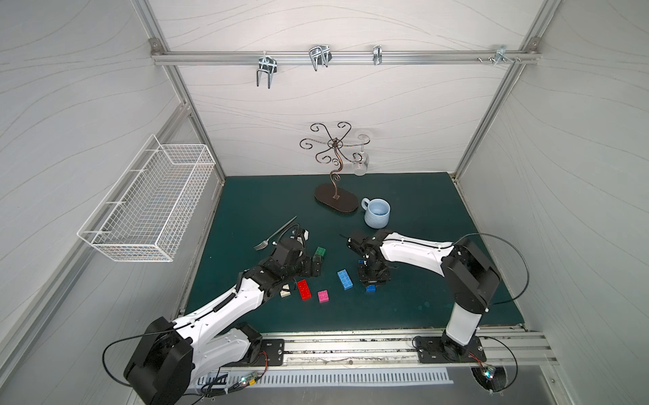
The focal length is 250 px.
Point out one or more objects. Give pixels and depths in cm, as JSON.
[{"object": "red lego brick", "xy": [306, 294], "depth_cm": 85.0}, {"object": "pink square lego brick", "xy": [323, 295], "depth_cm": 85.0}, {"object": "aluminium cross rail", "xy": [308, 57], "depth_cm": 68.5}, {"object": "white wire basket", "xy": [142, 217], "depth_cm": 68.8}, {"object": "clear wine glass", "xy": [359, 162], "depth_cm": 100.5}, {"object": "bronze scroll cup stand", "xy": [332, 197], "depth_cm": 113.0}]
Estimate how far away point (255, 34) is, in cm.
78.1
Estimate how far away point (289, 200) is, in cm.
115.2
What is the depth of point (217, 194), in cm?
121.8
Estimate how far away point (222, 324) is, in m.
0.485
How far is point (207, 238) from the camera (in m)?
1.017
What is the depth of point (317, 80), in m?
0.901
